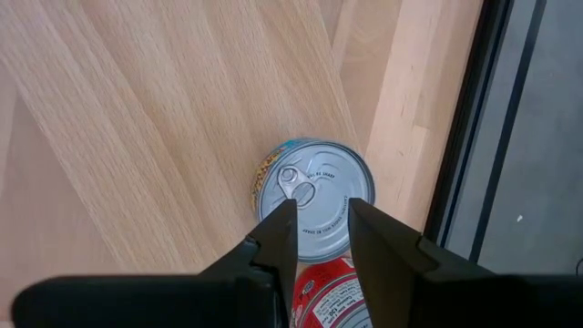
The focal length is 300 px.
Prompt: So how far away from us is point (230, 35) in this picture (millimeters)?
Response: That's 204 millimeters.

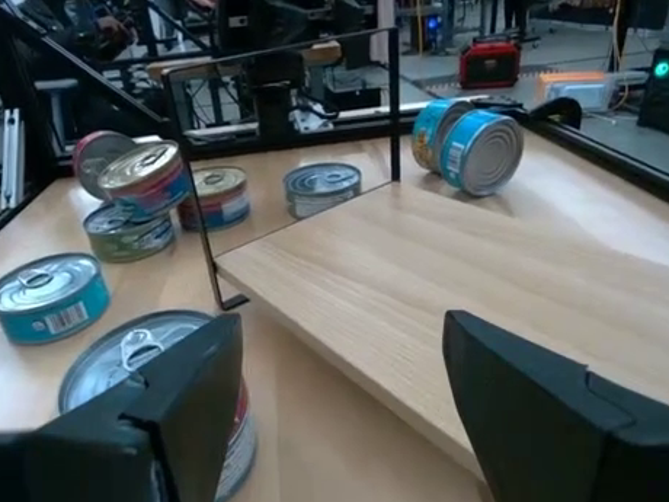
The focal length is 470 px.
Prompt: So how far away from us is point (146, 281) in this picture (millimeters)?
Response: That's 432 millimeters.

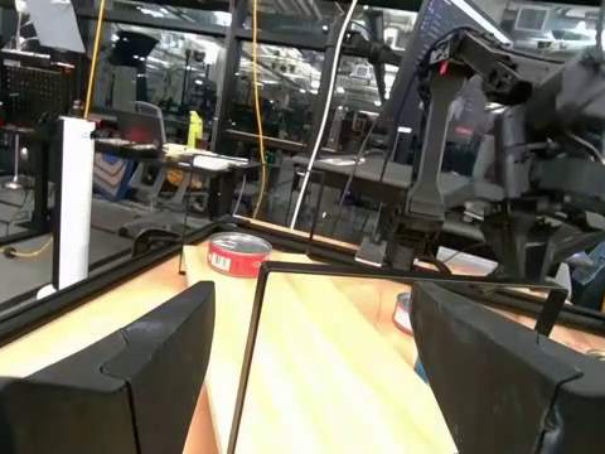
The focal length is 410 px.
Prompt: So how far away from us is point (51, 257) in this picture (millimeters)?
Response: That's 2457 millimeters.

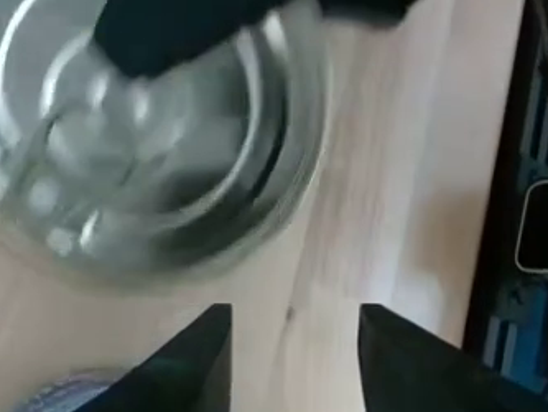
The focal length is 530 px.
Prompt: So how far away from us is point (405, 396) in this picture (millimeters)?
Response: That's 81 millimeters.

